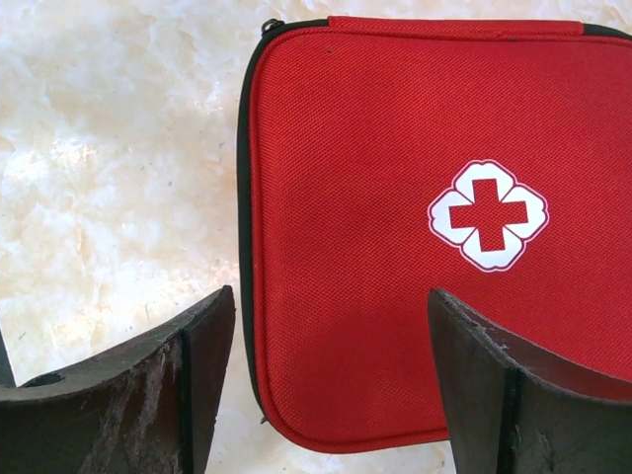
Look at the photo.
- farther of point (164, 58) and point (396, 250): point (164, 58)
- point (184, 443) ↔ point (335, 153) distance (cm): 16
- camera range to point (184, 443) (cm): 10
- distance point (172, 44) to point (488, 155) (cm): 25
